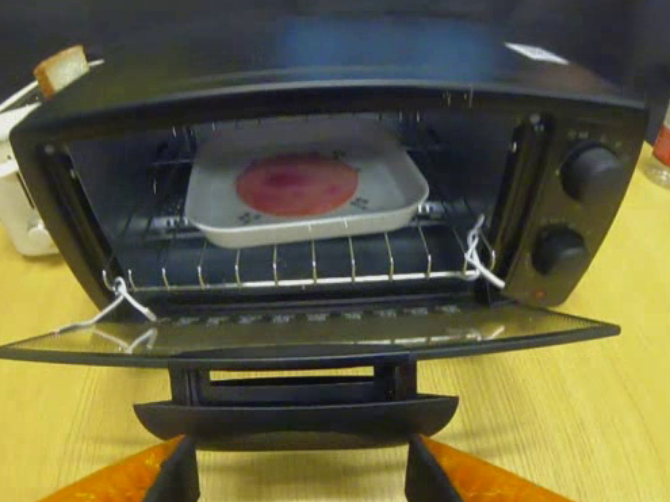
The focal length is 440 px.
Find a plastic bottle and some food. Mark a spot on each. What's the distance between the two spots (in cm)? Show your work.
Plastic bottle: at (667, 167), depth ≈ 39.1 cm
Food: at (301, 183), depth ≈ 29.3 cm
Offset in the image plane ≈ 44.7 cm
Depth offset = 39.1 - 29.3 = 9.8 cm
Straight-line distance = √(offset in the image plane² + depth offset²) = √(44.7² + 9.8²) = 45.8 cm
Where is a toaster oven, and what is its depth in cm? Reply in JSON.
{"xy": [456, 264], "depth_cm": 24.9}
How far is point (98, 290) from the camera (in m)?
0.24
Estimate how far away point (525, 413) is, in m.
0.23
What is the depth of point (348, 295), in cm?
25.1
